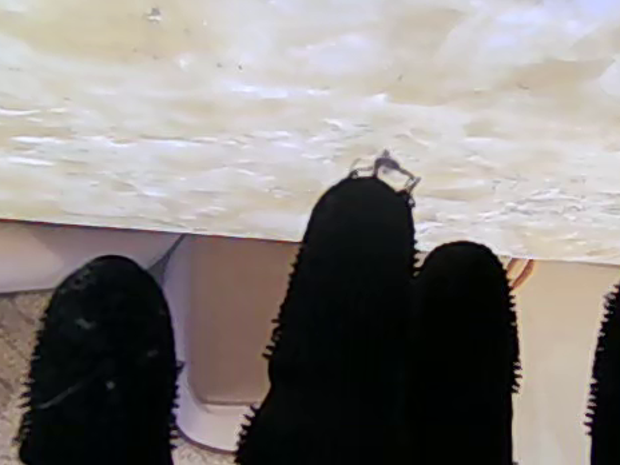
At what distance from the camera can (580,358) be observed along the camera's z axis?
422 millimetres

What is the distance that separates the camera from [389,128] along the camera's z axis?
0.821 feet

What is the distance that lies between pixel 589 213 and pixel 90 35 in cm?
23.6

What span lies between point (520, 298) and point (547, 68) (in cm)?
24.4

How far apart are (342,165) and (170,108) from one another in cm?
7.1

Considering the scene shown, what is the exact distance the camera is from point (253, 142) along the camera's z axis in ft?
0.892

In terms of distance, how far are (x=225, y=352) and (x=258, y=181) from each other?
0.108m

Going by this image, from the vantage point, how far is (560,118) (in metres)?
0.233

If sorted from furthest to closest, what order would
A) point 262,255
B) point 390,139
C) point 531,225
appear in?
point 262,255, point 531,225, point 390,139

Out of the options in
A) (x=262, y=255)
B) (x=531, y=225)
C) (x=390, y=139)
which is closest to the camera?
(x=390, y=139)

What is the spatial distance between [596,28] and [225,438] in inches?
10.38

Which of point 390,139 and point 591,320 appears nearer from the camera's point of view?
point 390,139

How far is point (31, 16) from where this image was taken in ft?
0.645

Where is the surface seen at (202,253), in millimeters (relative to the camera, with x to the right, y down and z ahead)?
(-54, 12, 405)

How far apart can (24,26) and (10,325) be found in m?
0.207

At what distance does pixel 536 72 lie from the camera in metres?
0.203

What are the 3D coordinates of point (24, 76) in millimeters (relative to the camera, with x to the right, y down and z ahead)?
(-78, -43, 230)

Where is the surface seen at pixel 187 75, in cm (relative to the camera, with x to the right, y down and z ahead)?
(-3.3, -4.4, 22.2)

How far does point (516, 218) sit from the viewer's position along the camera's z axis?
1.163ft

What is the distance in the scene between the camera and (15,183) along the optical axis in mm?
333

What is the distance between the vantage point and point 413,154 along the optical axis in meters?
0.275

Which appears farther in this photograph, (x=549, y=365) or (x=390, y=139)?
(x=549, y=365)
